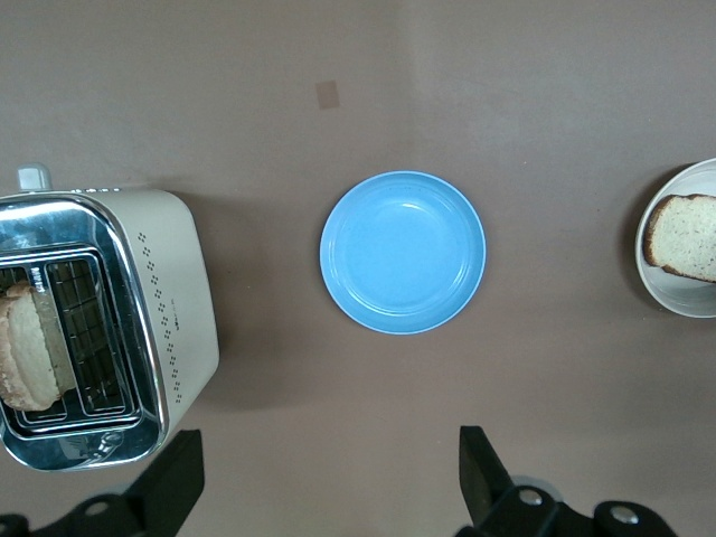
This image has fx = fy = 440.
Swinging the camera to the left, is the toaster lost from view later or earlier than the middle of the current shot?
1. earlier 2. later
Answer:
2
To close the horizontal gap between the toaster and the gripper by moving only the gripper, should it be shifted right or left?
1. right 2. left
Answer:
2
